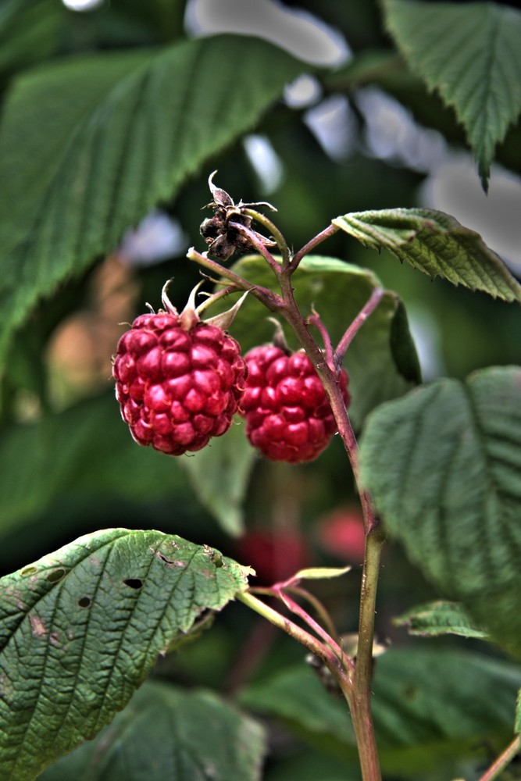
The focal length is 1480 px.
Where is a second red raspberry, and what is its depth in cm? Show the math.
Location: (287, 404)
Edge pixels: (266, 347), (305, 459)
Apparent size = sqrt((305 - 266)^2 + (459 - 347)^2) = 119 px
Real size: about 1.8 cm
Distance = focal length * real size / apparent size = 1480 * 1.8 / 119 = 22.4 cm
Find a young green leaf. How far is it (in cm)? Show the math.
Location: (337, 310)
Edge pixels: (241, 258), (419, 379)
Apparent size = sqrt((419 - 241)^2 + (379 - 258)^2) = 215 px
Real size: about 3.3 cm
Distance = focal length * real size / apparent size = 1480 * 3.3 / 215 = 22.7 cm
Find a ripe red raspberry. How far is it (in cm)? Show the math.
Location: (178, 380)
Edge pixels: (172, 307), (184, 452)
Apparent size = sqrt((184 - 172)^2 + (452 - 307)^2) = 145 px
Real size: about 2.0 cm
Distance = focal length * real size / apparent size = 1480 * 2.0 / 145 = 20.4 cm
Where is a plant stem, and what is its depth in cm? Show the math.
Location: (291, 629)
Edge pixels: (240, 593), (338, 665)
Apparent size = sqrt((338 - 240)^2 + (665 - 593)^2) = 122 px
Real size: about 1.5 cm
Distance = focal length * real size / apparent size = 1480 * 1.5 / 122 = 18.2 cm
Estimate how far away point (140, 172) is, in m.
0.303
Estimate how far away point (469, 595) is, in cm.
16.5
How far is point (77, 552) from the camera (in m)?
0.191
